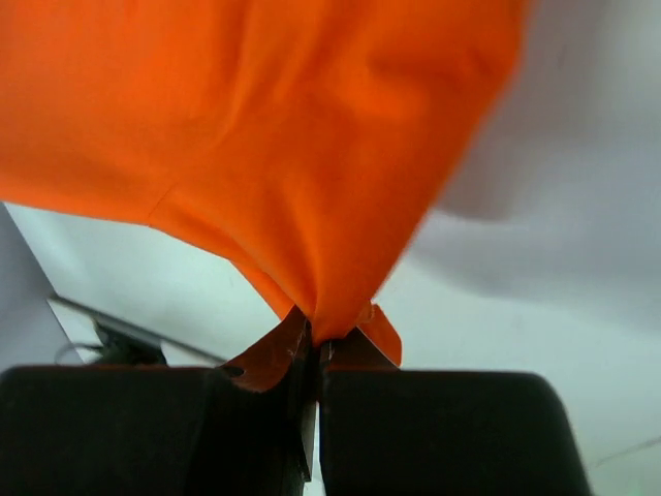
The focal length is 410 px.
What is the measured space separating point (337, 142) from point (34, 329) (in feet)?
2.77

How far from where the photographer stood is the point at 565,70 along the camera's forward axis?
15.3 centimetres

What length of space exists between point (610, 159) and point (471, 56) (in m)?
0.07

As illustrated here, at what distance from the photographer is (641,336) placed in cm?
18.2

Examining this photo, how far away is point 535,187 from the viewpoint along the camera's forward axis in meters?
0.18

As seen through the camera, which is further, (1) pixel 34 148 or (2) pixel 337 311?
(1) pixel 34 148

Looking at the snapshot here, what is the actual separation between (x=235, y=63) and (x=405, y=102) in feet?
0.28

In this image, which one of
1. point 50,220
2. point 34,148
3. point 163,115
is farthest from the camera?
point 50,220

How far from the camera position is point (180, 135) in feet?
0.72

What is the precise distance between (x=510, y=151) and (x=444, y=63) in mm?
51

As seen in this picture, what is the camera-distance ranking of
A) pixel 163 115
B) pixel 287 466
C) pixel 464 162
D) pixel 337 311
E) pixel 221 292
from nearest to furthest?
1. pixel 287 466
2. pixel 337 311
3. pixel 464 162
4. pixel 163 115
5. pixel 221 292

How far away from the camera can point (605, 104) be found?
0.15 metres

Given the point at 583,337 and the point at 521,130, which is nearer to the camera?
the point at 521,130

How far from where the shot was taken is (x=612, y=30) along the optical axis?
140mm

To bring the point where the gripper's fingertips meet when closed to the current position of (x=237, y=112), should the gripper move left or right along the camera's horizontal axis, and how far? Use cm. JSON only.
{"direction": "left", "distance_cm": 4.4}

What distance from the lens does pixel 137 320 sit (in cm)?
55.2

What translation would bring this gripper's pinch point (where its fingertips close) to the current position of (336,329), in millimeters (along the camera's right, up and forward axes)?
(5, -2, -48)

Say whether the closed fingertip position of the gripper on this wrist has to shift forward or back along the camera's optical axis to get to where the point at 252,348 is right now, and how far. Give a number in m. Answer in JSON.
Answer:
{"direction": "back", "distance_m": 0.059}

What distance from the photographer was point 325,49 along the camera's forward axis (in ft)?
0.54

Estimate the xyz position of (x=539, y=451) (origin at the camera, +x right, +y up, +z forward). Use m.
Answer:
(0.015, -0.015, 0.029)

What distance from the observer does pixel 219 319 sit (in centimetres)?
41.2

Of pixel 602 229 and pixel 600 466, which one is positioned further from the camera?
pixel 600 466

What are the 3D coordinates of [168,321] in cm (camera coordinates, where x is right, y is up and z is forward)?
(-20.8, -9.3, 49.0)

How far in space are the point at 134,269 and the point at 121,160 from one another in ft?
0.90

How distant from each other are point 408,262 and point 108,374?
8.44 inches

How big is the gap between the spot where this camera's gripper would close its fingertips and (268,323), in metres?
0.23

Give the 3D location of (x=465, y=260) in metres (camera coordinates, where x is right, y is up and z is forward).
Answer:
(0.067, -0.009, 0.217)
